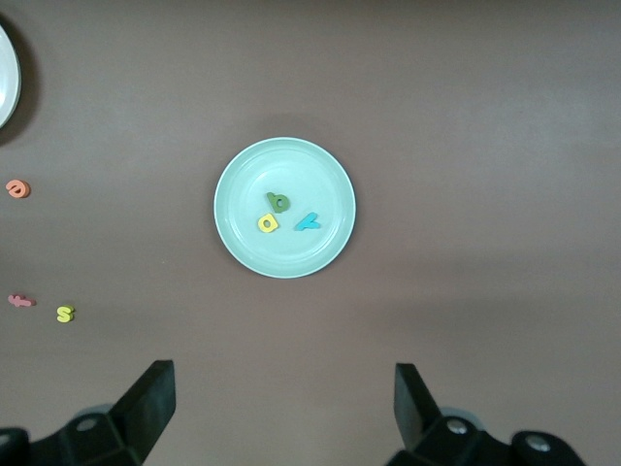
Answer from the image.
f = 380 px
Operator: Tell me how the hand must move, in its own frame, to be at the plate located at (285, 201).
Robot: left 2.5 cm, up 6.3 cm, forward 39.0 cm
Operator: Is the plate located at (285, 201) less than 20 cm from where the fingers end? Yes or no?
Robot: no
